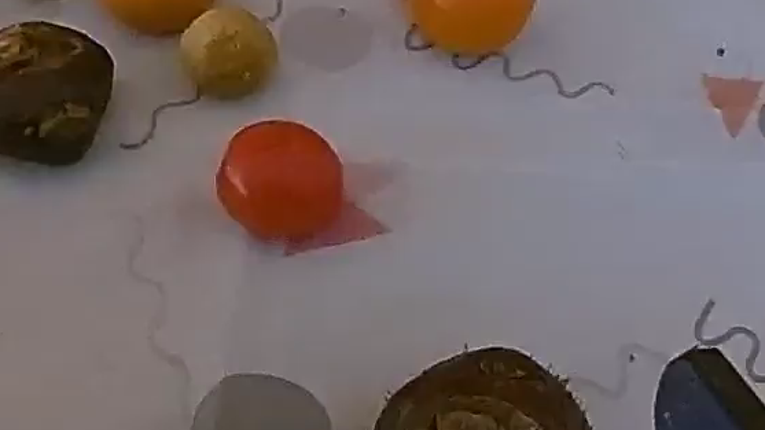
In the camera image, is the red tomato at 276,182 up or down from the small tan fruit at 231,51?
down
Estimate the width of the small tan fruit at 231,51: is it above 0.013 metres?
yes
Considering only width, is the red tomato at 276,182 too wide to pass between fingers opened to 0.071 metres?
no
